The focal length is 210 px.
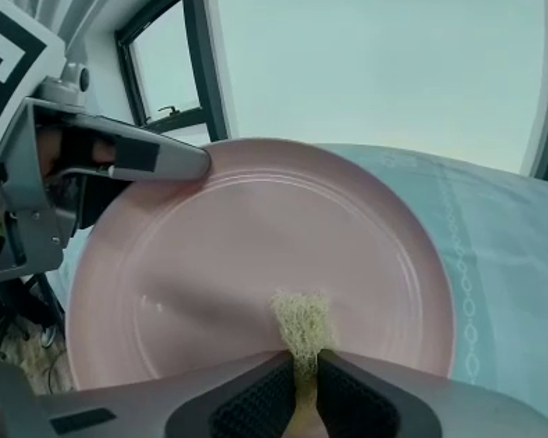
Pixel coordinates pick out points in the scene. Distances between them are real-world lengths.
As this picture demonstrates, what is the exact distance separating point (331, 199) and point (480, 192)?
1.233ft

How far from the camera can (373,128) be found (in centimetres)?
87.4

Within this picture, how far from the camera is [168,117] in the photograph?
1.471 metres

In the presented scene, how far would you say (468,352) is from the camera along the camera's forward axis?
10.0 cm

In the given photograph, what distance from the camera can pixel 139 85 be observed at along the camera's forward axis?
149.5 cm

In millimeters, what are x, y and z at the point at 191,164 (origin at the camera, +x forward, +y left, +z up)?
(164, 65, 43)

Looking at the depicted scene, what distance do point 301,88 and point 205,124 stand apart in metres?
0.684

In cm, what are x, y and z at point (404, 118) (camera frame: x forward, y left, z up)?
(77.7, -54.4, 45.4)

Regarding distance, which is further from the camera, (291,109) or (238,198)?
(291,109)

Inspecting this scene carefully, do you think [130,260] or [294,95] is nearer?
[130,260]

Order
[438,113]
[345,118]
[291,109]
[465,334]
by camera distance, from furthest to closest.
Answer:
[291,109]
[345,118]
[438,113]
[465,334]

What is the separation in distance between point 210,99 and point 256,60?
0.334m

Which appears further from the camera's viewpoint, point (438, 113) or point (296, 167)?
point (438, 113)

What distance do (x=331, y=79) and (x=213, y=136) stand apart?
29.56 inches

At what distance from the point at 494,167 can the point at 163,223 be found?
116.2 cm

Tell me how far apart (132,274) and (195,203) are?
3.03 inches

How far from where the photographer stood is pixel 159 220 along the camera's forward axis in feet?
0.560

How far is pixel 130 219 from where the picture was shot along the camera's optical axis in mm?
156

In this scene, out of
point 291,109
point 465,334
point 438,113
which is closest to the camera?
point 465,334

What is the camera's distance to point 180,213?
0.175 meters

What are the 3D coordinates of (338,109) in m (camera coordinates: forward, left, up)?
(0.916, -0.287, 0.524)

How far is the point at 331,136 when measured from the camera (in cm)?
100.4

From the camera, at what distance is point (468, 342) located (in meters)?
0.106
